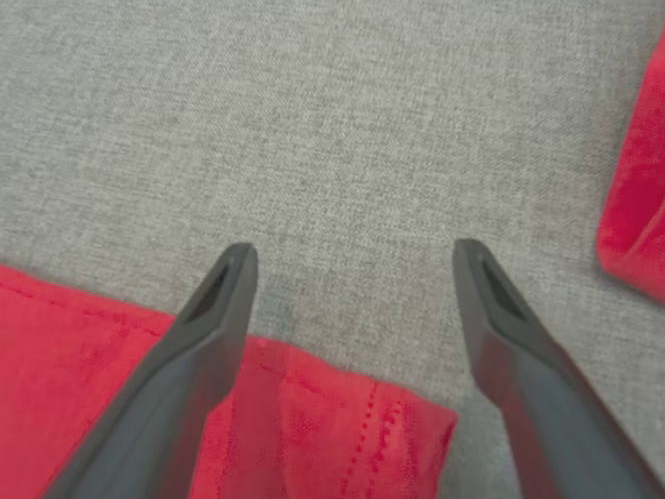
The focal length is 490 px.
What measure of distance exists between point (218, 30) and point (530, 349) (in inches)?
4.90

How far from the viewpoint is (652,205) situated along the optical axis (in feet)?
0.330

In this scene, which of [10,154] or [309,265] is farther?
[10,154]

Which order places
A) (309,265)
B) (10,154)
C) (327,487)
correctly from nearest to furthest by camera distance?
(327,487) < (309,265) < (10,154)

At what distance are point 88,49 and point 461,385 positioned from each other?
0.471 feet

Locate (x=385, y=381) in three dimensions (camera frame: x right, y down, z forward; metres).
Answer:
(0.012, 0.028, 0.108)

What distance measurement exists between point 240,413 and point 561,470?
6.3 cm

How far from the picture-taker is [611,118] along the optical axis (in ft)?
0.394

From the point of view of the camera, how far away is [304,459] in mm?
99

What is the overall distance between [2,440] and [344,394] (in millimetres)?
72

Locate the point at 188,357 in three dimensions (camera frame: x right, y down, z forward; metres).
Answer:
(-0.021, 0.016, 0.075)

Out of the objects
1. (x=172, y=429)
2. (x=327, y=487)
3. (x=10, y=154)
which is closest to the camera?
(x=172, y=429)

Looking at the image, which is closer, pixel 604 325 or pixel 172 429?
pixel 172 429

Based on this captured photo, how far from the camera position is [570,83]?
125 mm

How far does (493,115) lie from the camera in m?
0.125

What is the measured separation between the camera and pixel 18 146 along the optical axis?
5.48 inches

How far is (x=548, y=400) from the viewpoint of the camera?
71 millimetres

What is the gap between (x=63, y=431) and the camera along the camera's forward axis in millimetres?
103

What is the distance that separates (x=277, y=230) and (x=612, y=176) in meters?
0.082

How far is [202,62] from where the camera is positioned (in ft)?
0.463

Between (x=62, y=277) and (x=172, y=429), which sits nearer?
(x=172, y=429)

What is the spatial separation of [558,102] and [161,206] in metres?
0.106

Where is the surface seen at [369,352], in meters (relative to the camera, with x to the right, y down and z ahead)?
(0.008, 0.023, 0.111)
